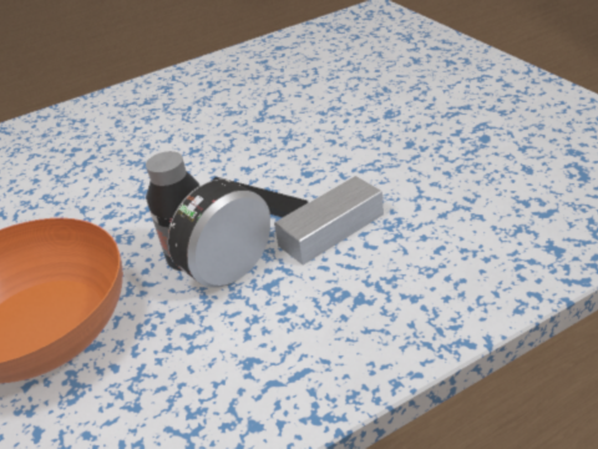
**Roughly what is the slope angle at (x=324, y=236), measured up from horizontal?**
Roughly 90 deg

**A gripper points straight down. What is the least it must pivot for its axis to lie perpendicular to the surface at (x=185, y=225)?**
Roughly 45 deg

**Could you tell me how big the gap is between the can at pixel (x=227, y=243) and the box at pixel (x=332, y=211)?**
Roughly 7 millimetres

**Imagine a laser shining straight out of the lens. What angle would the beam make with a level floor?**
Roughly 39 deg

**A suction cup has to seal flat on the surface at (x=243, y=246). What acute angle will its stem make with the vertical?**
Roughly 90 deg

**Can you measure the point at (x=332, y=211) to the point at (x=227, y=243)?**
Roughly 100 millimetres

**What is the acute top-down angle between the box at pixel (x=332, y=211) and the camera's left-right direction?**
Roughly 38 deg

